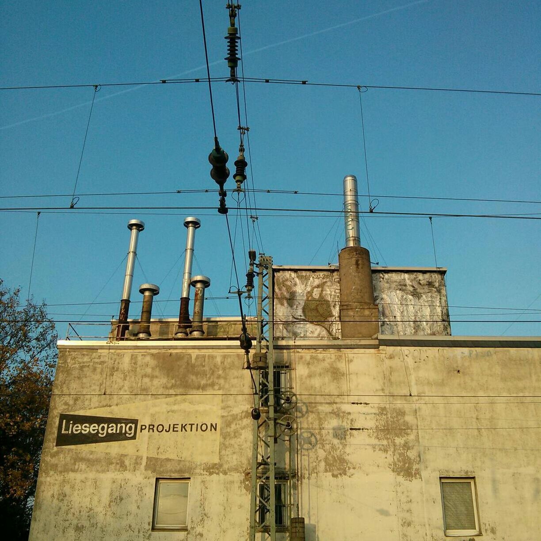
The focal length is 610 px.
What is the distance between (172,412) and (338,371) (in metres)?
5.45

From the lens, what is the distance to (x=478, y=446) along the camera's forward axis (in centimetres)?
1900

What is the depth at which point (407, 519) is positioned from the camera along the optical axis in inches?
711

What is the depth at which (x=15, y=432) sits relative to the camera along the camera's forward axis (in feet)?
93.1

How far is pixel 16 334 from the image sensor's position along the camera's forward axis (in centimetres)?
3155

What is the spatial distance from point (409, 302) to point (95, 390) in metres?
13.5

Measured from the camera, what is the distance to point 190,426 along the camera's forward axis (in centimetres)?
1906

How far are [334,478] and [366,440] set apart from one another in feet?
4.89

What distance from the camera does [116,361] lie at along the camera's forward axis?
20.1 meters

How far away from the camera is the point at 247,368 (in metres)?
19.2

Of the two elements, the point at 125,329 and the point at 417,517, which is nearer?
the point at 417,517

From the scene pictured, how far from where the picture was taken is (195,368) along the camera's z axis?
781 inches

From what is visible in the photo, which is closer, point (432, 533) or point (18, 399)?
point (432, 533)

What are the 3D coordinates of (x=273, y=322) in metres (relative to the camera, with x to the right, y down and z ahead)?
(0.09, 1.67, 19.80)

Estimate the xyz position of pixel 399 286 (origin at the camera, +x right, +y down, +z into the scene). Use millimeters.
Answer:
(5550, 676, 26453)

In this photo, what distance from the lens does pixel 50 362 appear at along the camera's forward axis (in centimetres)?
3136

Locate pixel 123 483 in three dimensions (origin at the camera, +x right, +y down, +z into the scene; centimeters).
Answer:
(-440, 639, 1844)

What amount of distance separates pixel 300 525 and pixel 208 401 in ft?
15.2

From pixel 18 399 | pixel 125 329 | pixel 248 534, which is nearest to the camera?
pixel 248 534

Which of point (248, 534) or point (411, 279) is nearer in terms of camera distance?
point (248, 534)

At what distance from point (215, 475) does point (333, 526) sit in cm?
377

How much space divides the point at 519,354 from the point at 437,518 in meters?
5.97

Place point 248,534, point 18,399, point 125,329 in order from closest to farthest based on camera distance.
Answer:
point 248,534, point 125,329, point 18,399
